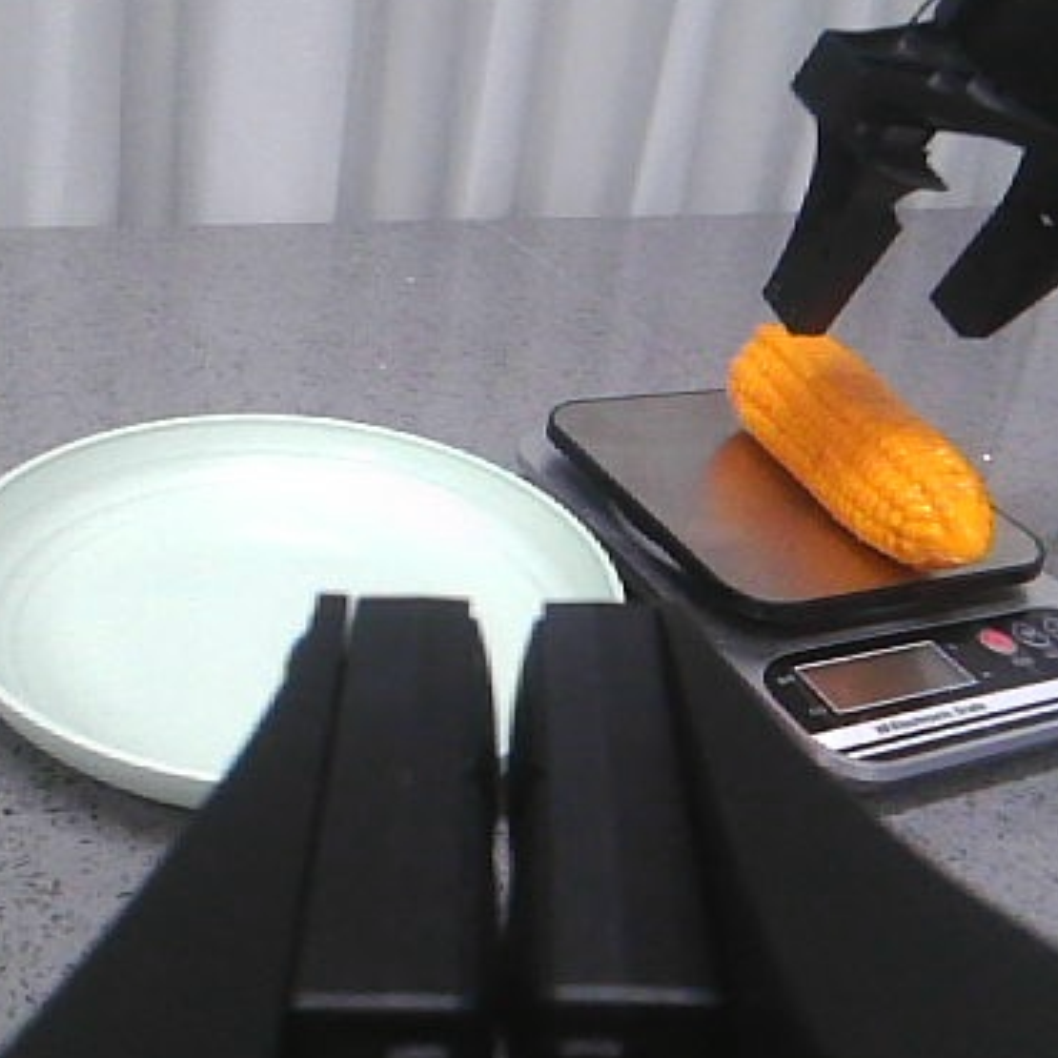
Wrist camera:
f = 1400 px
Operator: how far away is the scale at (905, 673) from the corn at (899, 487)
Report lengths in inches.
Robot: 2.4 in
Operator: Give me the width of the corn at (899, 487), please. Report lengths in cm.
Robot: 4.4 cm
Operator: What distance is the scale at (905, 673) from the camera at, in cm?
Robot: 42.2 cm
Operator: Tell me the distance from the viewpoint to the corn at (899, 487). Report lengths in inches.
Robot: 17.8 in
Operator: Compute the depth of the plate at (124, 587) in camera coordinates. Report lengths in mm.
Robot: 434 mm
